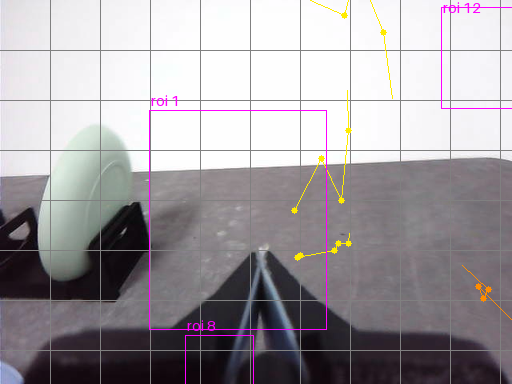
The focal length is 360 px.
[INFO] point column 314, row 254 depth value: 49.6 cm.
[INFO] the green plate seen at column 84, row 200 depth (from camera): 38.9 cm.
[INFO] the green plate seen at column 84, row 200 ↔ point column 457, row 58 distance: 68.6 cm.
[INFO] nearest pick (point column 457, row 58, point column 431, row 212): Point column 431, row 212.
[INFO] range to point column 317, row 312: 8.6 cm.
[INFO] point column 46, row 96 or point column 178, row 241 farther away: Point column 46, row 96.
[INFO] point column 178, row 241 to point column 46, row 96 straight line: 48.5 cm.
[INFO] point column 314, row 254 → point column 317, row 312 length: 41.7 cm.
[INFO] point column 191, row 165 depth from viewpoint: 81.6 cm.
